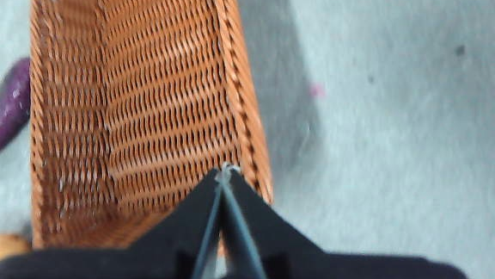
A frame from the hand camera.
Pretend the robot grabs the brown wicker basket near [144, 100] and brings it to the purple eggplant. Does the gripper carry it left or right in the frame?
Left.

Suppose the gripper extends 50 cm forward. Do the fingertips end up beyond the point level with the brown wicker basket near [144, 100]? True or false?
True.

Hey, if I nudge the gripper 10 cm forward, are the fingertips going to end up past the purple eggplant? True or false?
False.

